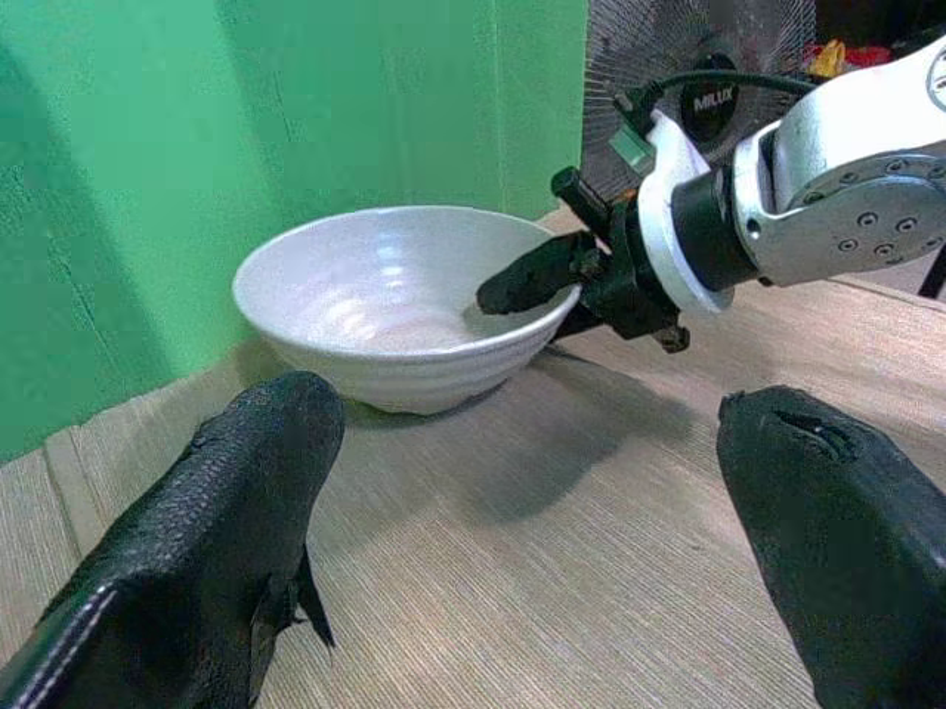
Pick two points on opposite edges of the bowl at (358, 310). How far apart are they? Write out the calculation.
Real span ~ 13.5 cm
Endpoints: (241, 310), (568, 310)
Span in the image = 568 - 241 = 327 px
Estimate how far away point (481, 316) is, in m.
0.335
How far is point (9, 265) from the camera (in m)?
0.257
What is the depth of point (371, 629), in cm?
20.1
